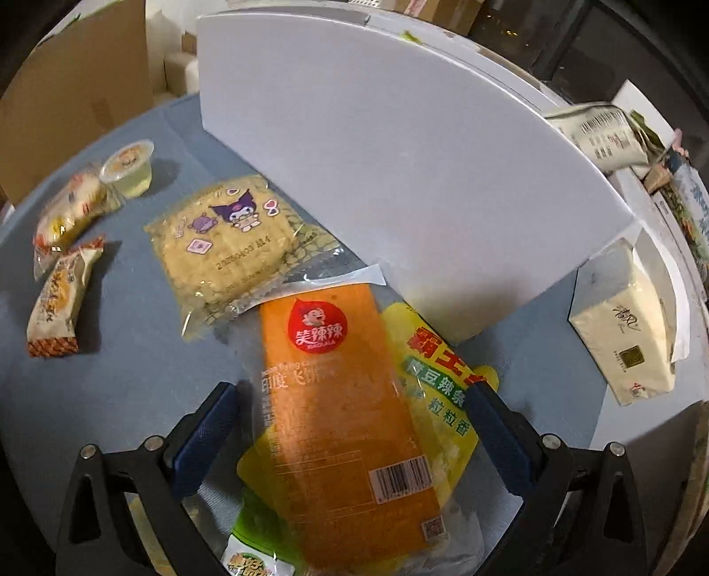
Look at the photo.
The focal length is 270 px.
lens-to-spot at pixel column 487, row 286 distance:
102 mm
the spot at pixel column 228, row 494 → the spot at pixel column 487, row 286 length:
146 mm
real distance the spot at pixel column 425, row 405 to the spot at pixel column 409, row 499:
40 mm
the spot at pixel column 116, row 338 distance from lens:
107 mm
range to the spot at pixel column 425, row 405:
105 mm
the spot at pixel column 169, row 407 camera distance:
103 mm
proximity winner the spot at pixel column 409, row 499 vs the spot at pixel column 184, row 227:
The spot at pixel column 409, row 499
